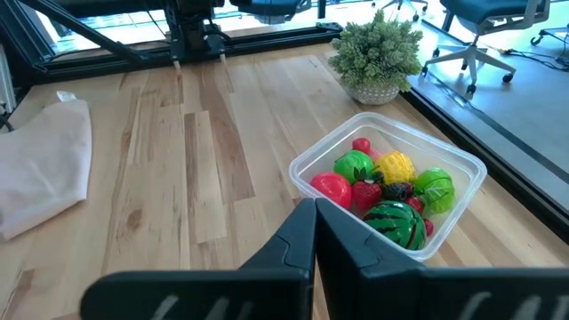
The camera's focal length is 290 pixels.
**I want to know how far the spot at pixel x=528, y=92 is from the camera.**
Depth: 93 inches.

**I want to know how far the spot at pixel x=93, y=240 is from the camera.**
Depth: 13 inches.

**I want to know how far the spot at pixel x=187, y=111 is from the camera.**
Depth: 21 inches.

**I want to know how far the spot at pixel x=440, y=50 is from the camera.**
Depth: 116 inches.

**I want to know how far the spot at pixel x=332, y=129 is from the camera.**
Depth: 19 inches.

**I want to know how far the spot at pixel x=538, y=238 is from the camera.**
Depth: 13 inches.

